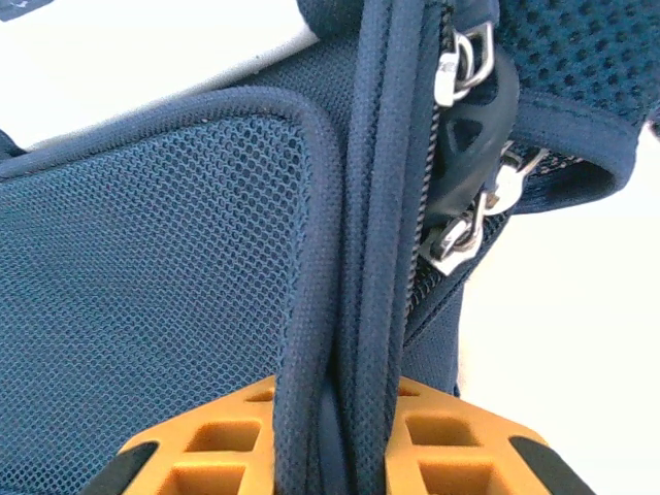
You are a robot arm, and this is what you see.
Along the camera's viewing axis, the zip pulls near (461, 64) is 2.6 inches out.
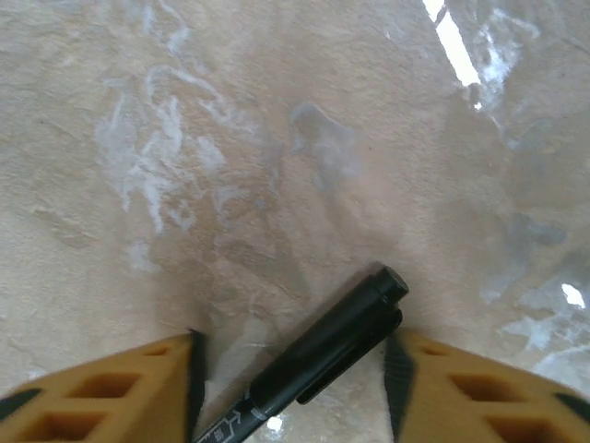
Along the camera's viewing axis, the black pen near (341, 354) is 3.4 inches out.
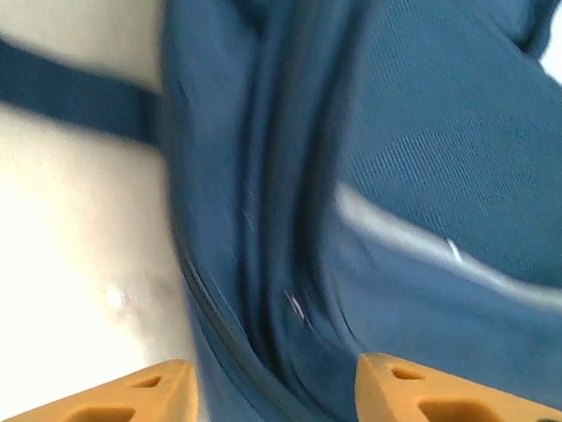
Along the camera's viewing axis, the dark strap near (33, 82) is 5.8 inches out.
